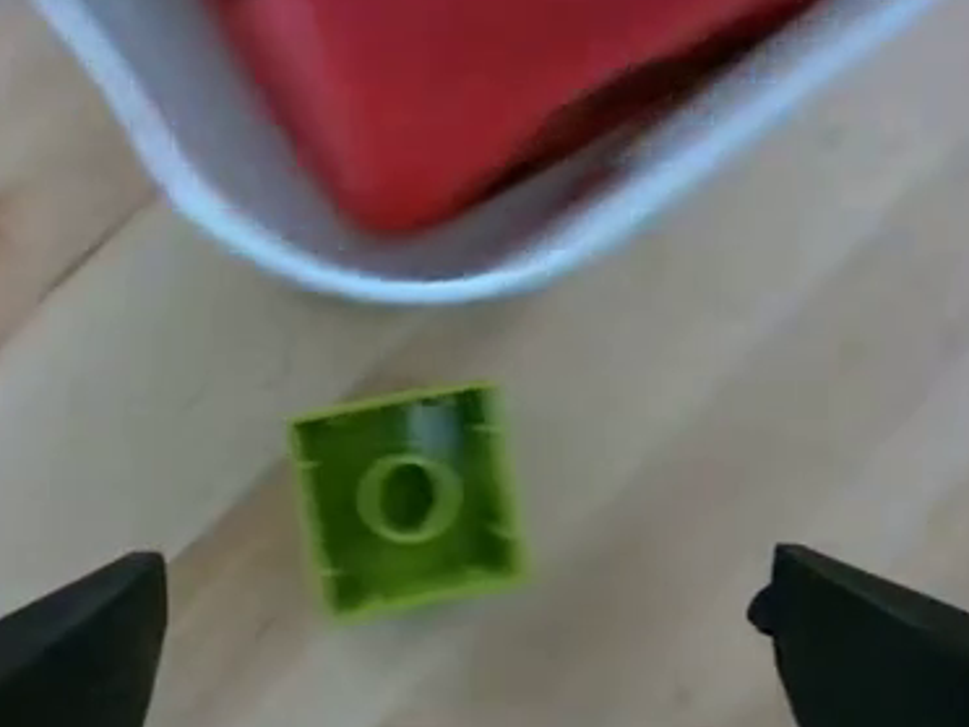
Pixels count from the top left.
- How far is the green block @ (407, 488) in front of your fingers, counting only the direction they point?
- 2.3 centimeters
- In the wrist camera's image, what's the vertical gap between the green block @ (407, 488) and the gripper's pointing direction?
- 0.3 centimeters up
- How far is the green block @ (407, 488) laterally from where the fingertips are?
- 0.7 centimeters left
